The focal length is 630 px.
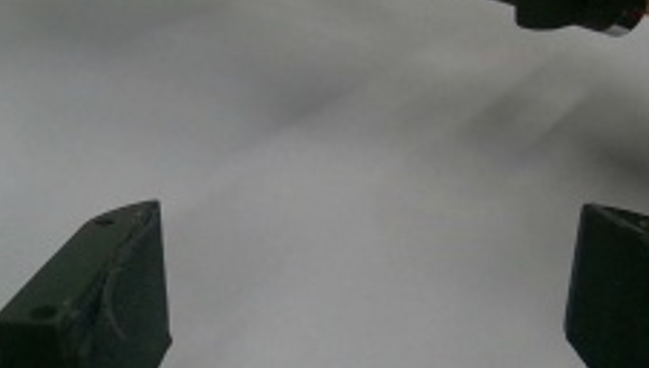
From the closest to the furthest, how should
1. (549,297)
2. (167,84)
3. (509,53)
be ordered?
(167,84)
(549,297)
(509,53)

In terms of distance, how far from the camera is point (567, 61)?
329mm

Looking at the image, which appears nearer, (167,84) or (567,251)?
(167,84)

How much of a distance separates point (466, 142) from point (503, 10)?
4.15 inches

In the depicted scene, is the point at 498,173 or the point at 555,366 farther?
the point at 498,173

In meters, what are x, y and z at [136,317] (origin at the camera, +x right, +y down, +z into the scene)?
(-0.026, 0.019, 0.085)

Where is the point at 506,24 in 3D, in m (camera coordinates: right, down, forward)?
(0.090, -0.079, 0.320)

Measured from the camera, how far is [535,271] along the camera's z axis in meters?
0.234

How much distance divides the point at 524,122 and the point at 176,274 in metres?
0.181

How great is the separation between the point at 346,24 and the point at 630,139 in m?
0.161

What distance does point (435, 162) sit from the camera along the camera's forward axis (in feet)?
0.787

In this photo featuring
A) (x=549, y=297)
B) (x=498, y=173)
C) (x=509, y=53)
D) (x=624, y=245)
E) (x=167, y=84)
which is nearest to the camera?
(x=624, y=245)

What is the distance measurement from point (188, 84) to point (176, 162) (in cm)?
3.2

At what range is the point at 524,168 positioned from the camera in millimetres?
265

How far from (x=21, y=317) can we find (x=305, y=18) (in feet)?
0.664

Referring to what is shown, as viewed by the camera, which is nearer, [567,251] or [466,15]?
[567,251]

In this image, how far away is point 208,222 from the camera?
17.9cm

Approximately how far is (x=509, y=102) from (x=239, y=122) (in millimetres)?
137

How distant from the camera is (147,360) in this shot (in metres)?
0.090

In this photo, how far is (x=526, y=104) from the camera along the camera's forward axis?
291mm

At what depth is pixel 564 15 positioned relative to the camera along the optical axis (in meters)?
0.202

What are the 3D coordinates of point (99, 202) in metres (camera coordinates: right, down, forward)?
(-0.061, 0.005, 0.167)

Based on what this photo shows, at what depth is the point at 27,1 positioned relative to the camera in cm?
19.3
